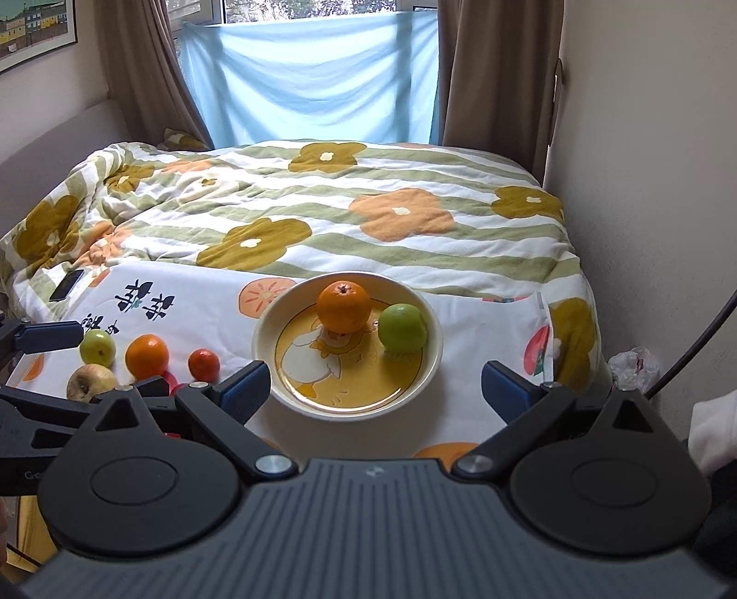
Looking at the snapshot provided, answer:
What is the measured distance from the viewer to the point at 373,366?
358 mm

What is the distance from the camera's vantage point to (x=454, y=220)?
903 millimetres

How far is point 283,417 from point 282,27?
5.359 ft

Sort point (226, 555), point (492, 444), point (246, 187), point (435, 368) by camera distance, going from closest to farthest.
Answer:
1. point (226, 555)
2. point (492, 444)
3. point (435, 368)
4. point (246, 187)

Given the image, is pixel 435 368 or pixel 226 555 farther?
pixel 435 368

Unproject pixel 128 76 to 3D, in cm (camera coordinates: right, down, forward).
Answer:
(-129.2, -111.1, 121.0)

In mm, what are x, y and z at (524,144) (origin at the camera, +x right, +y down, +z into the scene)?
(660, -614, 1299)

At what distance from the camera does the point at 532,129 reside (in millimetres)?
1242

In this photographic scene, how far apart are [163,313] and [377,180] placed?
0.814 metres

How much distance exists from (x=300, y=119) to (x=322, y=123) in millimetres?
114

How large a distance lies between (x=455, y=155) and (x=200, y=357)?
113.5 centimetres

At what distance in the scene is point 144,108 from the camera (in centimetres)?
137.1

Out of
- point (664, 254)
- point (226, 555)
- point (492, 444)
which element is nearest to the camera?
point (226, 555)

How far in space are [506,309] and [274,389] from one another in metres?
0.297

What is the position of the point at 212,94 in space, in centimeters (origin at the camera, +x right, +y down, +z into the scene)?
(-83.5, -99.5, 144.4)

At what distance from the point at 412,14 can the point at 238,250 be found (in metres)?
1.246

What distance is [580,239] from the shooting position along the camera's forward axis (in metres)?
1.025

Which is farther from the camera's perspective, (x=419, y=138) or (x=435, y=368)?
(x=419, y=138)

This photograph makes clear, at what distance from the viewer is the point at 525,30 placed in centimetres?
96.5

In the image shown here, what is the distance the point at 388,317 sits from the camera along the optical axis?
0.352m

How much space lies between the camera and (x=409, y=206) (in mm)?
951

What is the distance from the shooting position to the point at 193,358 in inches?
13.09
